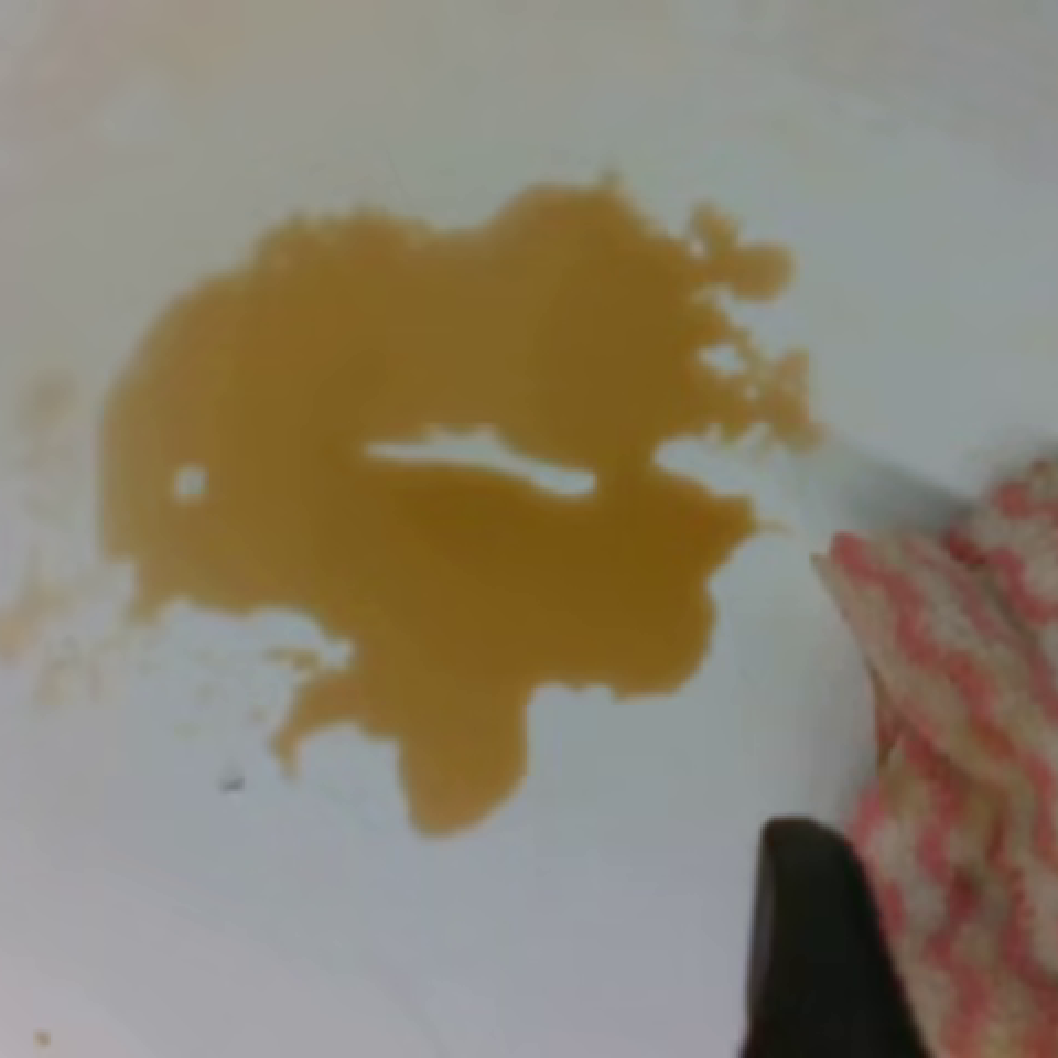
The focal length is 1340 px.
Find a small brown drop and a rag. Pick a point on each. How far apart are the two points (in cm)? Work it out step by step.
Small brown drop: at (554, 325), depth ≈ 32.2 cm
Rag: at (1048, 677), depth ≈ 26.0 cm
Gap across the image ≈ 12.2 cm
Depth gap = 32.2 − 26.0 = 6.2 cm
Distance = √(gap across the image² + depth gap²) = √(12.2² + 6.2²) = 13.7 cm
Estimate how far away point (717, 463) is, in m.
0.311
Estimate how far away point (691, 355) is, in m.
0.316
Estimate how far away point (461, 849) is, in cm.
30.5
